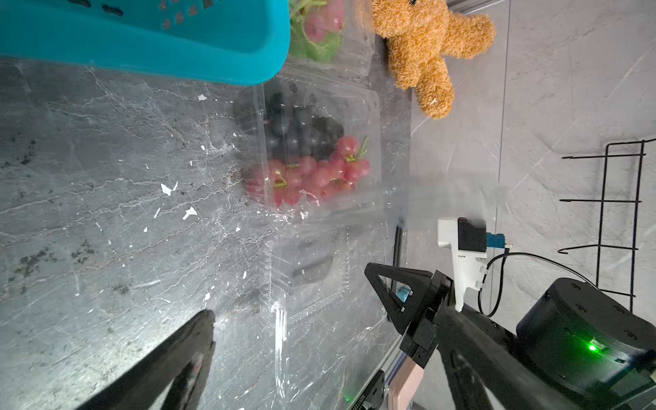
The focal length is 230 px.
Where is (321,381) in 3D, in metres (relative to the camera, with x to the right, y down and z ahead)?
(-0.008, 0.256, 0.339)

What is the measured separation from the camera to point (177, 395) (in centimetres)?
7.9

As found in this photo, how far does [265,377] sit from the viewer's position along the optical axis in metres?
0.257

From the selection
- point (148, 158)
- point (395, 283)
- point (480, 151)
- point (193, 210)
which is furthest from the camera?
point (480, 151)

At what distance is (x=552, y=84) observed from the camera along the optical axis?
1.450 ft

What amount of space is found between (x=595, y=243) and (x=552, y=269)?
0.265 ft

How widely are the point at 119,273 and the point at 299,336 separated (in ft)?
0.696

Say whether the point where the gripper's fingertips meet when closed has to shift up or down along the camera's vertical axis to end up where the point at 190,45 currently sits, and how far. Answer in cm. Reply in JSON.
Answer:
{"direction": "up", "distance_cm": 10.5}

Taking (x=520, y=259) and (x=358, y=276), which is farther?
(x=520, y=259)

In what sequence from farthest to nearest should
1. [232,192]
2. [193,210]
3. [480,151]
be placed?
[480,151], [232,192], [193,210]

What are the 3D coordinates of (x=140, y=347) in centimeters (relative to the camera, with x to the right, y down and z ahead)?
(-13.6, 10.3, 16.7)

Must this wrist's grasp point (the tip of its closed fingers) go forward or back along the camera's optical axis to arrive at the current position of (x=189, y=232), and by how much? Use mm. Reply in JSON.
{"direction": "forward", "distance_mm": 93}

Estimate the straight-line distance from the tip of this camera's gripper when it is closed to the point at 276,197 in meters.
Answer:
0.146

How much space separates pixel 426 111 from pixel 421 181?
0.621ft

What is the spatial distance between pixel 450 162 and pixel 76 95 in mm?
630

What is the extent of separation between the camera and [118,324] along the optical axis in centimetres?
15.7

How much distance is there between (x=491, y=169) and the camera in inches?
20.44

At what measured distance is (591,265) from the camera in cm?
43.6

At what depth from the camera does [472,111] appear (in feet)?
1.734

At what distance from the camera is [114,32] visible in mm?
72

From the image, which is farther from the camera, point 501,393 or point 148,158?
point 148,158

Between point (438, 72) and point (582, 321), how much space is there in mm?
416

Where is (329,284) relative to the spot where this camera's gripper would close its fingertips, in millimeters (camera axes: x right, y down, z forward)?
(4, 71, 243)

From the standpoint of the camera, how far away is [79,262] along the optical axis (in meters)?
0.141

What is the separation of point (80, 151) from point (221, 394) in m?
0.222

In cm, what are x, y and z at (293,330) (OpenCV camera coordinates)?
(-4.2, 15.7, 28.7)

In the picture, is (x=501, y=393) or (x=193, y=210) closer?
(x=501, y=393)
